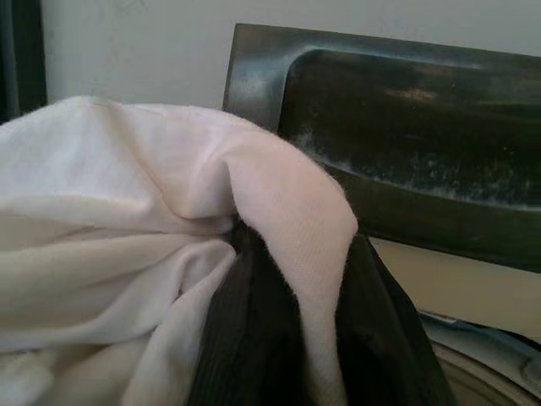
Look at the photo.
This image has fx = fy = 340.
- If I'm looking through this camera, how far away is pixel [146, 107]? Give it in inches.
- 3.8 inches
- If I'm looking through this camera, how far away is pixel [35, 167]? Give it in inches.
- 3.2 inches
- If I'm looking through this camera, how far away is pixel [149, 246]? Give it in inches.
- 3.1 inches
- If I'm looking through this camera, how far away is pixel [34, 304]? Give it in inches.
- 2.7 inches
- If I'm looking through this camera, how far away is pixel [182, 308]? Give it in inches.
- 2.7 inches
